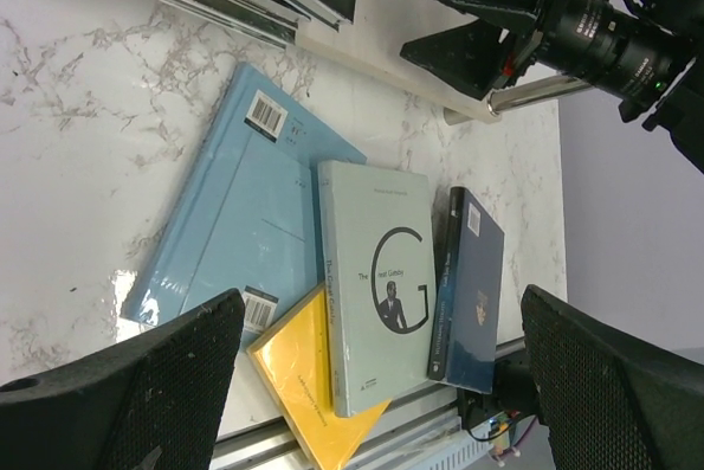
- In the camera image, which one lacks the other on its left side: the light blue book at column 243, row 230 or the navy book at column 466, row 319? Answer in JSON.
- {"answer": "the light blue book"}
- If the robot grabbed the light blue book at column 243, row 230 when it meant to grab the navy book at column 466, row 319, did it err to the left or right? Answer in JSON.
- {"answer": "left"}
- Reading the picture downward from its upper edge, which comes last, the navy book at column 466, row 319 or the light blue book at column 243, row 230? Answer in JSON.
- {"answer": "the navy book"}
